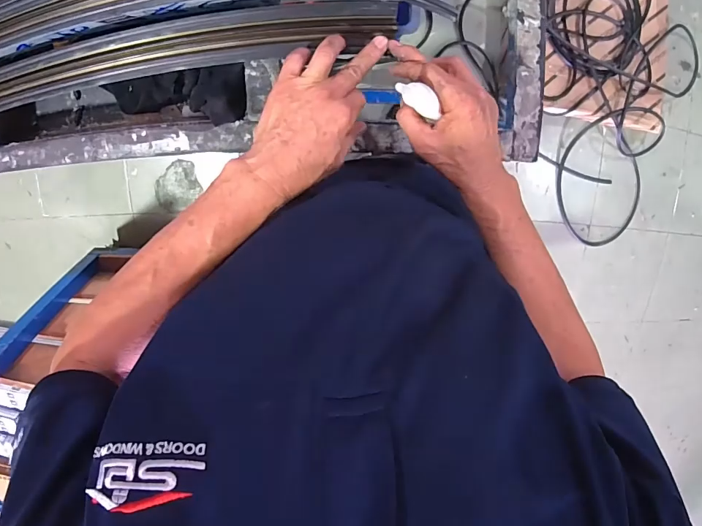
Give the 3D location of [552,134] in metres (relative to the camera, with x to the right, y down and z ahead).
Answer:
(0.656, -0.413, 1.310)

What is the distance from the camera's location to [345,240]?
0.319m

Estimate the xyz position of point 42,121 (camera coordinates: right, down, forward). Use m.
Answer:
(-0.520, -0.250, 0.610)

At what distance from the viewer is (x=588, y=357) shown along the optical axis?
379 mm

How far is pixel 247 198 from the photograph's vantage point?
0.353 m

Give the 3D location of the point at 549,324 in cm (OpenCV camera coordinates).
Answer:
(18.2, 5.4, 38.0)

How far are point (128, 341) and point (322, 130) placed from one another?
0.764 ft

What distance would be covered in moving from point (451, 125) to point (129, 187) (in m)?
1.304

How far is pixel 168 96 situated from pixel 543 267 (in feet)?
1.765

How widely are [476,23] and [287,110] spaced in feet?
3.593

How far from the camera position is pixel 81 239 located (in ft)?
4.806

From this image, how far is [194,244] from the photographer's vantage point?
343 mm

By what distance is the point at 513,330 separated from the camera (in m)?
0.250

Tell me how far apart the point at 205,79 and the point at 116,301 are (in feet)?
1.188

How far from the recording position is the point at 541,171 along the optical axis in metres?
1.359

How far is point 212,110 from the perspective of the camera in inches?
19.77

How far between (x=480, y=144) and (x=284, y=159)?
17.4 centimetres

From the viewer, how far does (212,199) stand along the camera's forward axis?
349 millimetres
